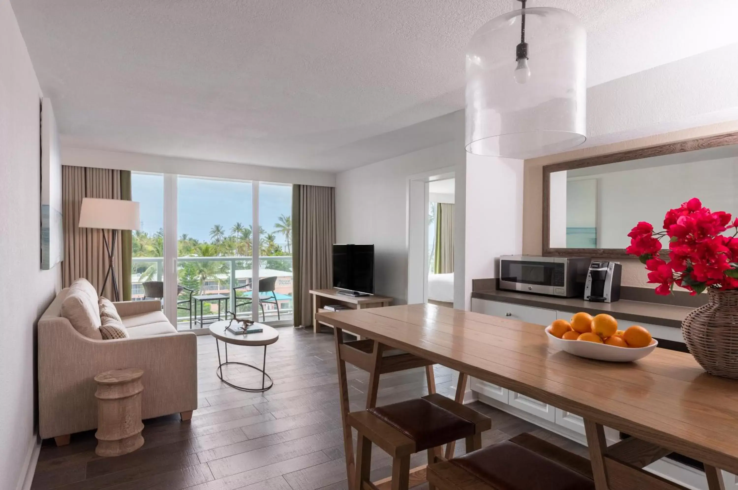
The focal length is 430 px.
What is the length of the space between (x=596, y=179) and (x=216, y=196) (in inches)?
187

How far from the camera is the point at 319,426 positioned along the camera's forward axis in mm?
2926

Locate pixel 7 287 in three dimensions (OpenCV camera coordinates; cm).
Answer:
(-153, 18, 182)

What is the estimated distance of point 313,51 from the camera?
2389mm

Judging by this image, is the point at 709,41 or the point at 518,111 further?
the point at 709,41

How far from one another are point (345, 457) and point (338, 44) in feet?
7.18

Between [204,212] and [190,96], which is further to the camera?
[204,212]

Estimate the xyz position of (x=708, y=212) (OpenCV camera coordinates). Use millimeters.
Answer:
(859, -81, 1091)

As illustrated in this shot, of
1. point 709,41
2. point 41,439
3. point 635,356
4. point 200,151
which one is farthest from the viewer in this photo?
point 200,151

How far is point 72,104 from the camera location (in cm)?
334

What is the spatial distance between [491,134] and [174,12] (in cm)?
158

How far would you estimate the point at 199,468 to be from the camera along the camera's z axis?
93.7 inches

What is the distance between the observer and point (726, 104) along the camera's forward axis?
2.25 meters

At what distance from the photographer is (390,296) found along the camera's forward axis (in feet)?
18.1

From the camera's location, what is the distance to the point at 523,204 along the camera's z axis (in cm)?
368

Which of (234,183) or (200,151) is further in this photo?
(234,183)

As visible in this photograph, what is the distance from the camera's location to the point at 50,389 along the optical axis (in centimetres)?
262

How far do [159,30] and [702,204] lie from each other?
3.25 metres

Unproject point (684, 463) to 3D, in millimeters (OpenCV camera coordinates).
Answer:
(1627, 1126, 2225)

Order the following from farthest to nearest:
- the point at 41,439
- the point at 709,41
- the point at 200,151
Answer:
the point at 200,151 > the point at 41,439 > the point at 709,41

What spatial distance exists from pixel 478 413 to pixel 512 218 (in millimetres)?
2248

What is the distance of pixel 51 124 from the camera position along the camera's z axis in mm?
3279

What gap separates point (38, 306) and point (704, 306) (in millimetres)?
3620
